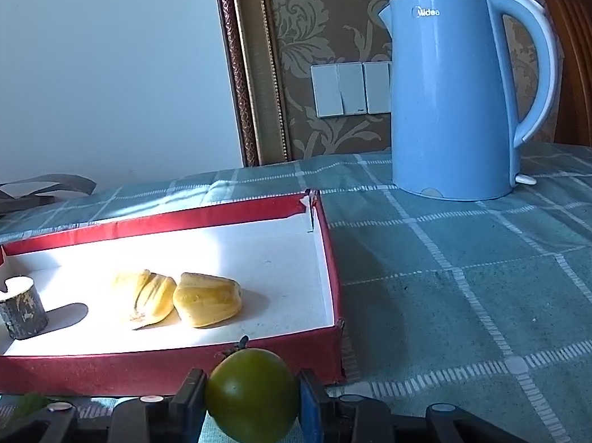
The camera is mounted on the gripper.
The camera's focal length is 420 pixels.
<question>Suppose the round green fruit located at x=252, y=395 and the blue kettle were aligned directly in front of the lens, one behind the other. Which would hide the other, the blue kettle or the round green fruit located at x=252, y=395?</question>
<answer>The round green fruit</answer>
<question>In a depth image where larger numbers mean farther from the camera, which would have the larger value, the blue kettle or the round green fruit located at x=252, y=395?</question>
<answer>The blue kettle</answer>
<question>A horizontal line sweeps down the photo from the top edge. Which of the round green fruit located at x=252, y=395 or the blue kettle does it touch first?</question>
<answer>The blue kettle</answer>
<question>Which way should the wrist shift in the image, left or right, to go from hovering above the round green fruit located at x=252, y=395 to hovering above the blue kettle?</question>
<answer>Right</answer>
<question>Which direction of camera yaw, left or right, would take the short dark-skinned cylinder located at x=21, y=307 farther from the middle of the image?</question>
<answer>Right</answer>
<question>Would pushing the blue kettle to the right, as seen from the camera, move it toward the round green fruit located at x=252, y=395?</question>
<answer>No</answer>
